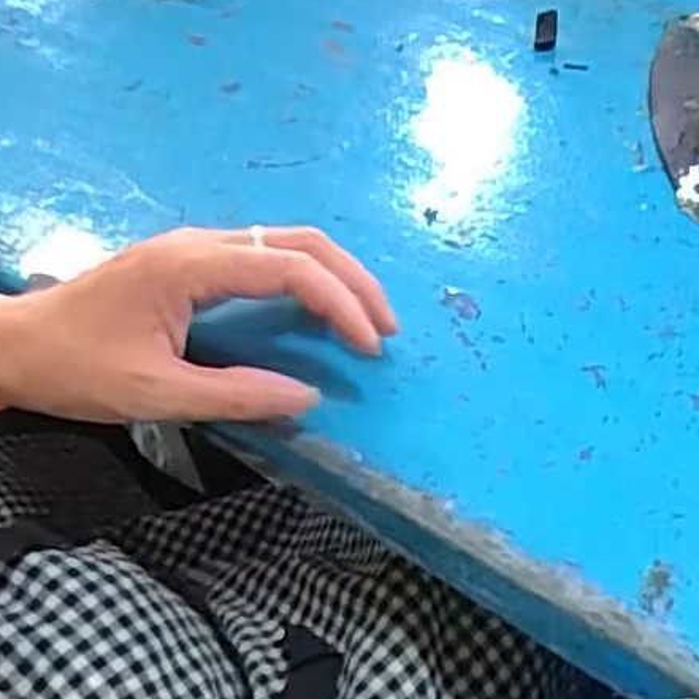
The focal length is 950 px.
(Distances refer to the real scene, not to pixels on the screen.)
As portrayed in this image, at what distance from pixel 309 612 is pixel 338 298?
0.168 meters

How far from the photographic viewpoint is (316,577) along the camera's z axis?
0.453 meters

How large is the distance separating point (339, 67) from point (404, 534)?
0.295 metres

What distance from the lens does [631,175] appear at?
1.504 ft

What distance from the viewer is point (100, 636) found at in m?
0.387

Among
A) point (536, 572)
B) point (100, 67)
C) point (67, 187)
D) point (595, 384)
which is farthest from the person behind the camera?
point (100, 67)

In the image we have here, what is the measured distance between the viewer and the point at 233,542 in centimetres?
61.1

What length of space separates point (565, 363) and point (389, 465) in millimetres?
87

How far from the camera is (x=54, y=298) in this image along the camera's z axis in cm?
36.5

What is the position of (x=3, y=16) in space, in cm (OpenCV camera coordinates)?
(-20.6, -20.3, 62.1)

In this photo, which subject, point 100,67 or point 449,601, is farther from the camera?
point 100,67

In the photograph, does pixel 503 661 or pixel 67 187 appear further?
pixel 67 187

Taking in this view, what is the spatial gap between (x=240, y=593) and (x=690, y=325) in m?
0.256

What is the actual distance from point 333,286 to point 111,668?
0.548 ft

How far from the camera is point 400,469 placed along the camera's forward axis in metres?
0.358

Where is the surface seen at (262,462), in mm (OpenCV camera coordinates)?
(-34, 46, 397)

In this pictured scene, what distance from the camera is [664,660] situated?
11.74 inches

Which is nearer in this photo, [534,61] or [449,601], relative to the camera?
[449,601]

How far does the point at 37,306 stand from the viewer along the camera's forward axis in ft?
1.200

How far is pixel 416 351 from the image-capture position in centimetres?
39.9

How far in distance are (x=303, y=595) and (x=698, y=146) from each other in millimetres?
297

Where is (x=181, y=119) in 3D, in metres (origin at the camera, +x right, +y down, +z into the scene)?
(-0.087, -0.123, 0.529)

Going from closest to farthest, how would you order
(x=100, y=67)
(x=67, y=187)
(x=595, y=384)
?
(x=595, y=384), (x=67, y=187), (x=100, y=67)
